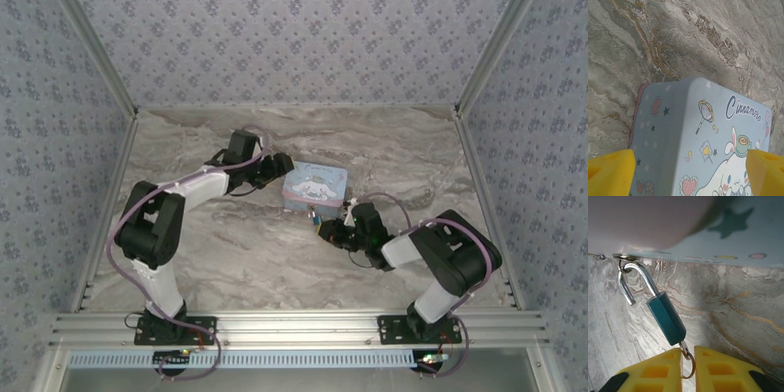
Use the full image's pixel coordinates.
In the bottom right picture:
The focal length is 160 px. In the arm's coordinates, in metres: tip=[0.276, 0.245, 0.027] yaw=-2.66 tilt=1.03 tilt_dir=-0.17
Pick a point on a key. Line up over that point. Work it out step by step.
Key: pixel (685, 348)
Where the gripper would land: (688, 354)
Offset right in the image ≈ 0.002 m
Offset up in the image ≈ 0.004 m
Image right, in the arm's axes = (cos(yaw), sin(yaw)) = (cos(-2.66), sin(-2.66)) = (-0.886, -0.463)
Image up, in the arm's axes = (-sin(yaw), cos(yaw)) = (0.463, -0.886)
Move = offset right × image right + offset up × image up = 0.002 × (-0.886, -0.463) + 0.004 × (0.463, -0.886) = (0.000, -0.004) m
Target = tip + move = (0.276, 0.245) + (0.000, -0.004) = (0.276, 0.241) m
Length of the move = √(0.000² + (-0.004)²) = 0.004 m
Lined up before moving (within 0.02 m)? 0.004 < 0.02, so yes
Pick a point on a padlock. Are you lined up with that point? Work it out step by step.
Padlock: pixel (665, 317)
Where the gripper would land: (688, 354)
Offset right in the image ≈ 0.003 m
Offset up in the image ≈ 0.022 m
Image right, in the arm's axes = (cos(yaw), sin(yaw)) = (cos(-2.66), sin(-2.66)) = (-0.886, -0.463)
Image up, in the arm's axes = (-sin(yaw), cos(yaw)) = (0.463, -0.886)
Move = offset right × image right + offset up × image up = 0.003 × (-0.886, -0.463) + 0.022 × (0.463, -0.886) = (0.008, -0.021) m
Target = tip + move = (0.276, 0.245) + (0.008, -0.021) = (0.284, 0.224) m
Length of the move = √(0.008² + (-0.021)²) = 0.022 m
Lined up (within 0.02 m)? 0.022 ≥ 0.02, so no
